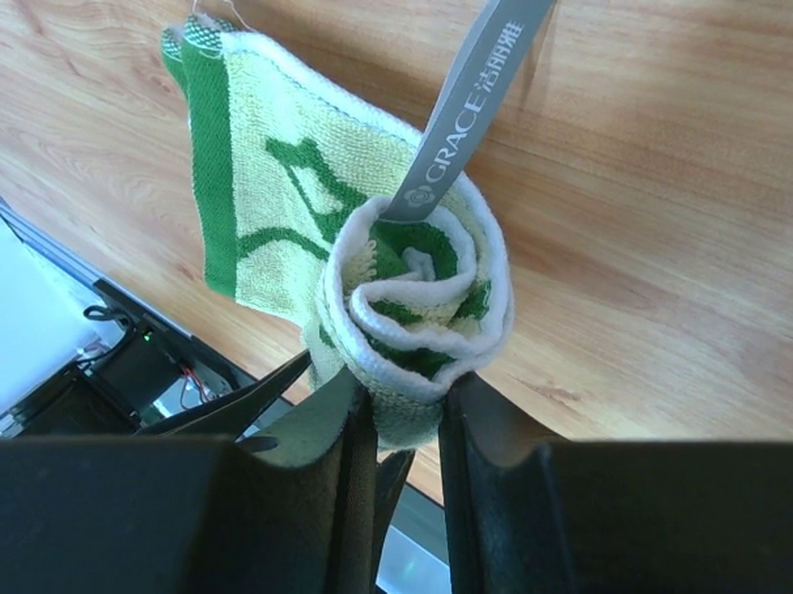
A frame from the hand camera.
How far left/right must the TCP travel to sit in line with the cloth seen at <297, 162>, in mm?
left 33
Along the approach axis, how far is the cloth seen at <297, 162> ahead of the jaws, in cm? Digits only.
4.3
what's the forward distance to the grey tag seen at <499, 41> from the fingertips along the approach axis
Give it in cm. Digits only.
2.2
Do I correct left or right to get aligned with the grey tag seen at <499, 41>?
right
